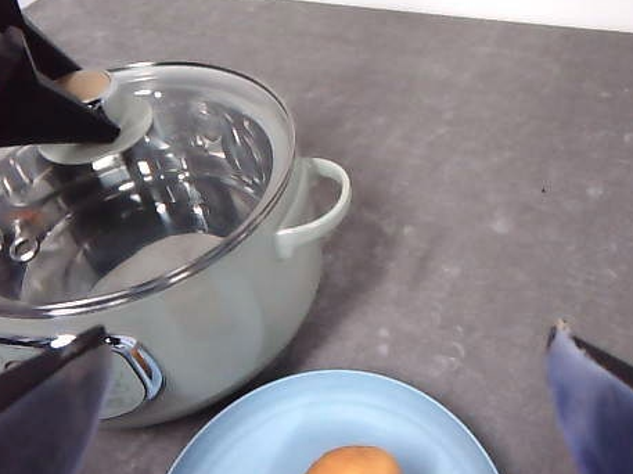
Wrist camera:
depth at point (3, 51):
31cm
straight-line distance point (175, 45) to point (340, 365):
52cm
closest between point (119, 128) and point (364, 125):
point (119, 128)
foreground pick, point (340, 365) vs point (175, 45):
point (340, 365)
point (564, 165) distance to camera:
54cm
point (327, 167) depth estimate:
39cm
